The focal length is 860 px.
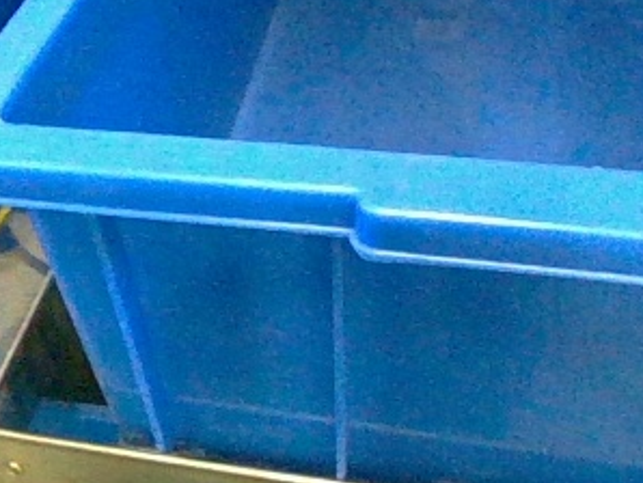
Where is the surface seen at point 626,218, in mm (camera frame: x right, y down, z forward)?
(64, -5, 184)

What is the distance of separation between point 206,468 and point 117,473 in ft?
0.122

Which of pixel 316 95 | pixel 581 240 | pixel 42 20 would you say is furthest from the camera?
pixel 316 95

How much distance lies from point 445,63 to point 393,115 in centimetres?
6.2

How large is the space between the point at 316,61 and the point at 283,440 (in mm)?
290

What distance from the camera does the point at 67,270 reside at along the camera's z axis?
0.822ft

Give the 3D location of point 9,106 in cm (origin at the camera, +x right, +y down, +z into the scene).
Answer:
(-8.5, -3.7, 22.8)

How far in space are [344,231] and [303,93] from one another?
12.94 inches

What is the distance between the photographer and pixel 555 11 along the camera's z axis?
0.571m

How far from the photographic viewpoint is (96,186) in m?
0.206

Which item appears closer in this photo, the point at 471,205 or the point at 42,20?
the point at 471,205

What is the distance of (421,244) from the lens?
19.2cm

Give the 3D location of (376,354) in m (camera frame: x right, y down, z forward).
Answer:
(0.016, 0.033, 0.261)

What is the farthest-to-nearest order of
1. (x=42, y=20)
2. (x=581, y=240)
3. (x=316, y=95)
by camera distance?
(x=316, y=95), (x=42, y=20), (x=581, y=240)

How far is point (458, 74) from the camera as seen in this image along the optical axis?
52.7 centimetres

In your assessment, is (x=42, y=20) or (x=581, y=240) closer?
(x=581, y=240)

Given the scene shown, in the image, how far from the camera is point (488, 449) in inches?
11.69

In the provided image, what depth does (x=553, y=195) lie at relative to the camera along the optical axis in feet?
0.621

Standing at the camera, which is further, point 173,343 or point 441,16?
point 441,16

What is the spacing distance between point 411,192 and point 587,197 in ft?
0.124

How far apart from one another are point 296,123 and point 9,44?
0.262 metres

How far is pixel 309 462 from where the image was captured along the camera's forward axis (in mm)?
324

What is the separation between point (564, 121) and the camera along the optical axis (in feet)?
1.624
